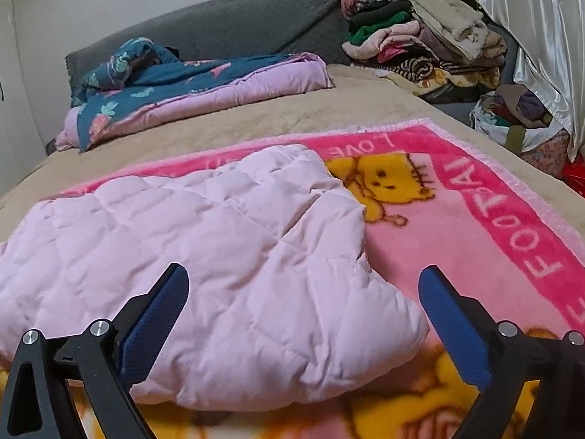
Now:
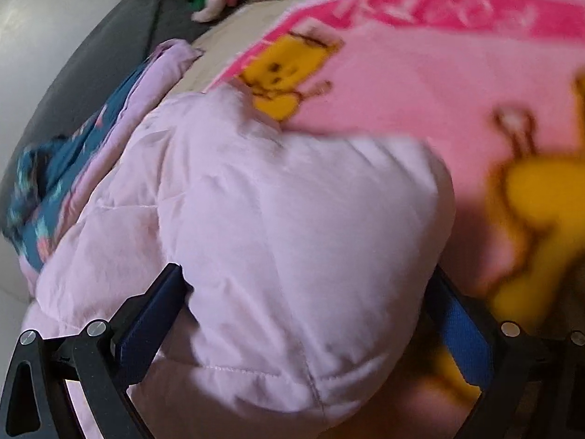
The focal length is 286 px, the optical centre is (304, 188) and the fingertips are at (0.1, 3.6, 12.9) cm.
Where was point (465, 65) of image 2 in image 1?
[483, 276]
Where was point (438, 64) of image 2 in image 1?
[471, 264]
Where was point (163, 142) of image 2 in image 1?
[302, 202]
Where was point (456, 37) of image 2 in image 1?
[496, 251]
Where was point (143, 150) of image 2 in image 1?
[283, 195]
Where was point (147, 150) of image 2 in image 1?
[286, 197]
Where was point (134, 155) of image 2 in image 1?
[273, 191]
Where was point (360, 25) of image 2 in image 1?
[453, 190]
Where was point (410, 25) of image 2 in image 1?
[480, 219]
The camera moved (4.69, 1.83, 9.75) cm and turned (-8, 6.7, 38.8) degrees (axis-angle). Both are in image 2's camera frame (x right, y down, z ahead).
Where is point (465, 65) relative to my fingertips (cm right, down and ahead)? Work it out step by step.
Same point in image 1: (483, 276)
Lens distortion: too large to triangulate
Depth by eye ≈ 15.9 cm
Right of the camera ≈ 10.9 cm
Down from the camera ≈ -8.4 cm
Offset = (right, down, depth) - fingertips = (10.9, -8.4, 15.9) - (0.1, 3.6, 12.9) = (10.8, -12.0, 3.0) cm
If I closed now, would that point be between the fingertips? no
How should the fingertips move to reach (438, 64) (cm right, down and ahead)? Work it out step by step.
Same point in image 1: (471, 264)
Lens distortion: too large to triangulate
Depth by eye ≈ 17.6 cm
Right of the camera ≈ 9.7 cm
Down from the camera ≈ -8.9 cm
Offset = (right, down, depth) - fingertips = (9.7, -8.9, 17.6) - (0.1, 3.6, 12.9) = (9.6, -12.5, 4.7) cm
If I closed now, would that point be between the fingertips? no
